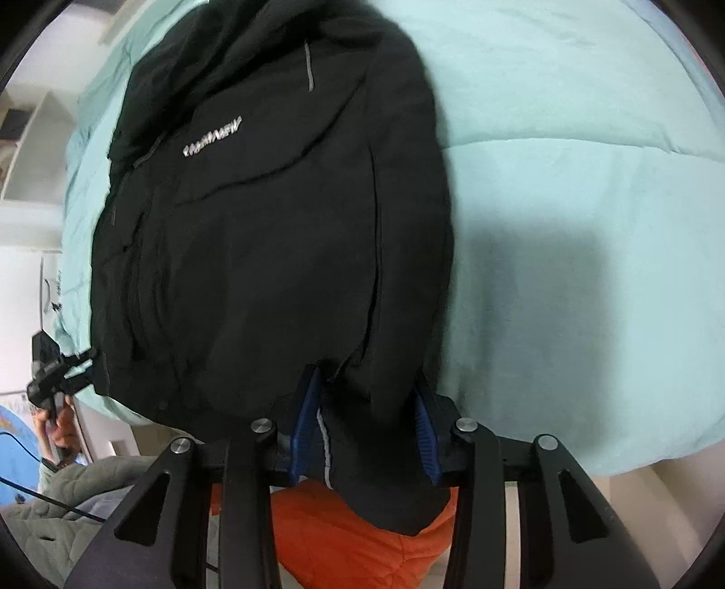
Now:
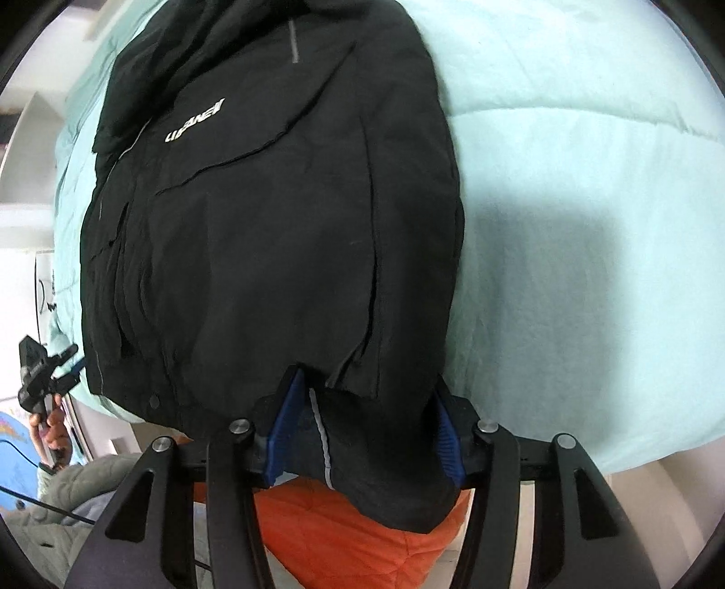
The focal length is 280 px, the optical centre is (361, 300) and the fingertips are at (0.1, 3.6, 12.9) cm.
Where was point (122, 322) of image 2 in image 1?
[134, 327]
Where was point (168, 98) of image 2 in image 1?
[186, 112]
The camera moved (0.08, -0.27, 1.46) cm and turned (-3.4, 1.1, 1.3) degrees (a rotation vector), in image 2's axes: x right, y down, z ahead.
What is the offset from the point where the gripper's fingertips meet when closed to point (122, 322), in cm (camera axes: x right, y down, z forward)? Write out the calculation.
Same point in image 1: (134, 327)
Lens distortion: too large to triangulate
Depth ≈ 17.2 cm
Right of the camera ≈ -20.4 cm
Down from the camera ≈ 1.9 cm
From the fingertips = (right, down, depth) - fingertips = (-20.4, 1.9, 17.2) - (0.1, 3.6, 12.9) = (-20.5, -1.7, 4.3) cm
If I closed now, would that point be between the fingertips? no
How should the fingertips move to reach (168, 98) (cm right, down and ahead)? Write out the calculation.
Same point in image 1: (186, 112)
Lens distortion: too large to triangulate
Depth ≈ 14.7 cm
Right of the camera ≈ -16.7 cm
Down from the camera ≈ -17.4 cm
From the fingertips = (right, down, depth) - fingertips = (-16.7, -17.4, 14.7) - (0.1, 3.6, 12.9) = (-16.8, -21.0, 1.8) cm
If I closed now, would that point be between the fingertips? no
